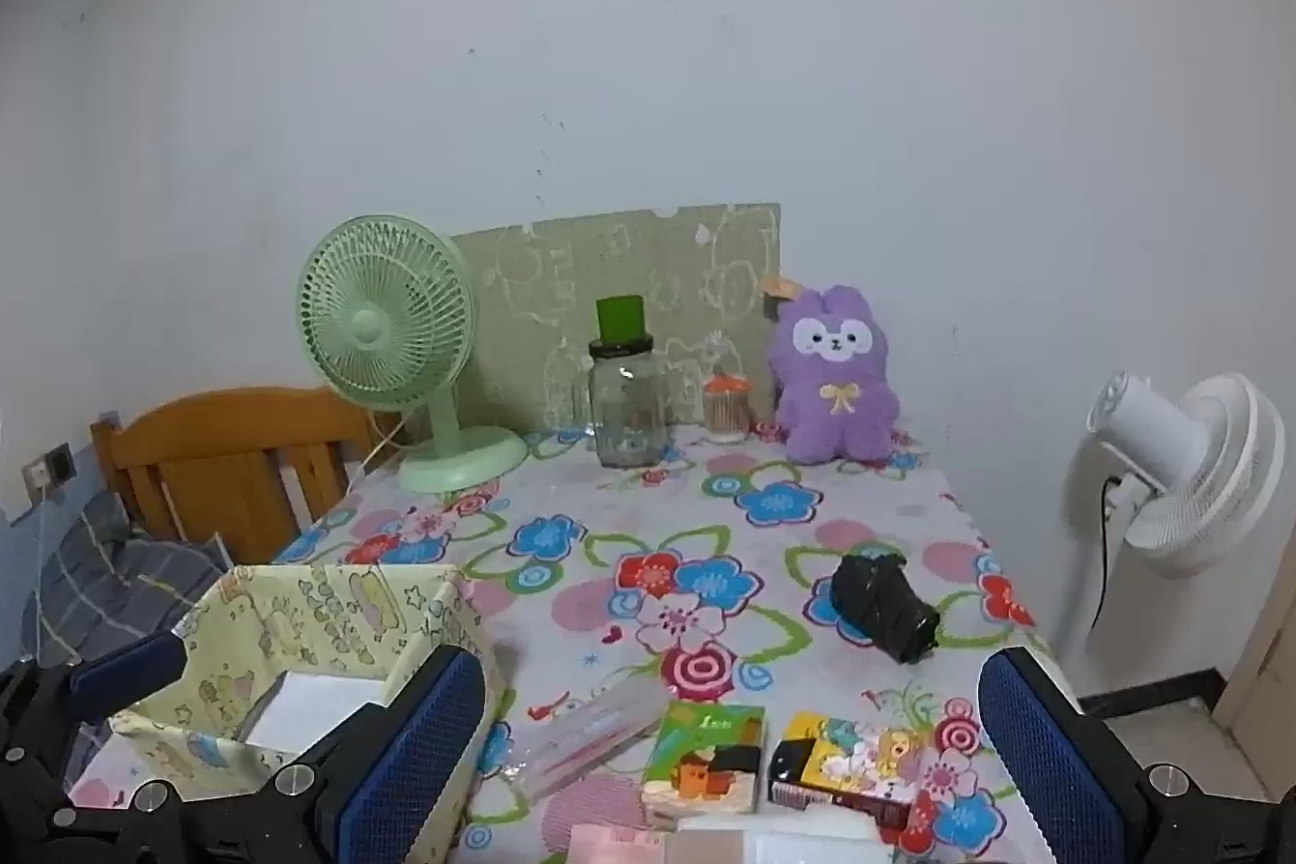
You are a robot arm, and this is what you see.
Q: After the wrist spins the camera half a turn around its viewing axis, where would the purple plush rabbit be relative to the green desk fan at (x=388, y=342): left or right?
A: left
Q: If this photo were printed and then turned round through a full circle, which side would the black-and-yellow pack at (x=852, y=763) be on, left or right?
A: right
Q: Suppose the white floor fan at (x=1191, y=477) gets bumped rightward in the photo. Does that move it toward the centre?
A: no
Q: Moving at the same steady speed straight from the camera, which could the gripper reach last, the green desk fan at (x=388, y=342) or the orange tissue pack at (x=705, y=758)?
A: the green desk fan
